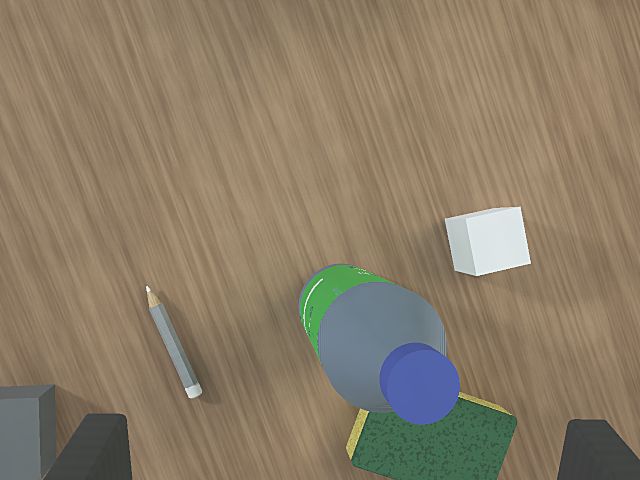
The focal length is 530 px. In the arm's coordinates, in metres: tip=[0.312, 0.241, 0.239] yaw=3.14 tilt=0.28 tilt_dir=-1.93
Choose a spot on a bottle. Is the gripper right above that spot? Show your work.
Bottle: pixel (376, 343)
Going straight down, the gripper lands at: (281, 290)
Offset right in the picture: about 0.033 m
Offset up in the picture: about -0.001 m
Picture right, in the arm's axes = (cos(yaw), sin(yaw)) = (cos(3.14), sin(3.14)) = (-1.000, 0.002)
Picture up, in the arm's axes = (-sin(yaw), cos(yaw)) = (-0.002, -1.000)
Move = offset right * picture right + offset up * picture up = 0.033 * (-1.000, 0.002) + (-0.001) * (-0.002, -1.000) = (-0.033, 0.001) m
Target = tip + move = (0.312, 0.241) + (-0.033, 0.001) = (0.279, 0.242) m
Length of the move = sqrt((-0.033)^2 + 0.001^2) = 0.033 m
Lined up (within 0.02 m)? 0.033 >= 0.02, so no
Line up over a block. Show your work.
Block: pixel (27, 431)
Going straight down, the gripper lands at: (281, 290)
Offset right in the picture: about -0.173 m
Offset up in the picture: about -0.093 m
Picture right, in the arm's axes = (cos(yaw), sin(yaw)) = (cos(3.14), sin(3.14)) = (-1.000, 0.002)
Picture up, in the arm's axes = (-sin(yaw), cos(yaw)) = (-0.002, -1.000)
Move = offset right * picture right + offset up * picture up = -0.173 * (-1.000, 0.002) + (-0.093) * (-0.002, -1.000) = (0.173, 0.093) m
Target = tip + move = (0.312, 0.241) + (0.173, 0.093) = (0.485, 0.334) m
Length of the move = sqrt(0.173^2 + 0.093^2) = 0.196 m
Already lined up (within 0.02 m)? 0.196 >= 0.02, so no
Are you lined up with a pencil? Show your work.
Pencil: pixel (173, 345)
Going straight down, the gripper lands at: (281, 290)
Offset right in the picture: about -0.080 m
Offset up in the picture: about -0.040 m
Picture right, in the arm's axes = (cos(yaw), sin(yaw)) = (cos(3.14), sin(3.14)) = (-1.000, 0.002)
Picture up, in the arm's axes = (-sin(yaw), cos(yaw)) = (-0.002, -1.000)
Move = offset right * picture right + offset up * picture up = -0.080 * (-1.000, 0.002) + (-0.040) * (-0.002, -1.000) = (0.080, 0.040) m
Target = tip + move = (0.312, 0.241) + (0.080, 0.040) = (0.392, 0.281) m
Length of the move = sqrt(0.080^2 + 0.040^2) = 0.089 m
Lined up (within 0.02 m)? 0.089 >= 0.02, so no
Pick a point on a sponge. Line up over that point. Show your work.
Sponge: pixel (434, 445)
Going straight down, the gripper lands at: (281, 290)
Offset right in the picture: about 0.114 m
Offset up in the picture: about -0.113 m
Picture right, in the arm's axes = (cos(yaw), sin(yaw)) = (cos(3.14), sin(3.14)) = (-1.000, 0.002)
Picture up, in the arm's axes = (-sin(yaw), cos(yaw)) = (-0.002, -1.000)
Move = offset right * picture right + offset up * picture up = 0.114 * (-1.000, 0.002) + (-0.113) * (-0.002, -1.000) = (-0.114, 0.113) m
Target = tip + move = (0.312, 0.241) + (-0.114, 0.113) = (0.198, 0.354) m
Length of the move = sqrt((-0.114)^2 + 0.113^2) = 0.161 m
Already lined up (within 0.02 m)? 0.161 >= 0.02, so no
